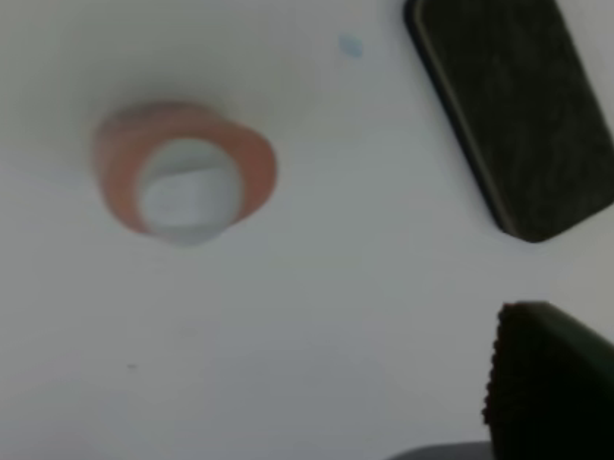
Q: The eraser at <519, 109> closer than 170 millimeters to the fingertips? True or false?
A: false
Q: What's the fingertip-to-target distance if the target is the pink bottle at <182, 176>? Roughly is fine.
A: 107 millimeters
